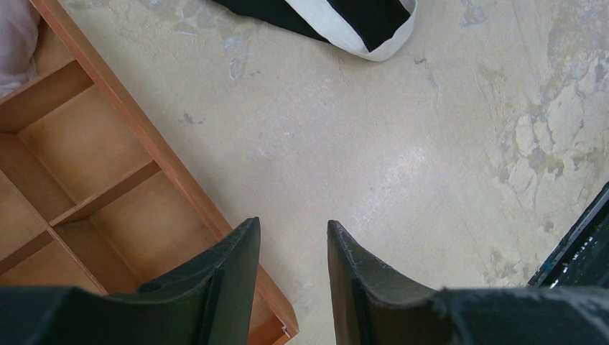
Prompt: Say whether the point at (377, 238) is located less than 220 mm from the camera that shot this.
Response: No

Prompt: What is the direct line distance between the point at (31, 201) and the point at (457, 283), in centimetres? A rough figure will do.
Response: 38 cm or so.

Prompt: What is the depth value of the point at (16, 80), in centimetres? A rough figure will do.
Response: The camera is 22 cm from the point at (16, 80).

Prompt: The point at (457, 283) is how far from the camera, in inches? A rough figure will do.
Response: I'd estimate 13 in.

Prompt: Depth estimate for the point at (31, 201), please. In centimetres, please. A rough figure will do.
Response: It's about 21 cm away.

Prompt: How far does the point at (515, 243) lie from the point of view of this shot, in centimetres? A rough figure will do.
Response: The point at (515, 243) sits about 33 cm away.

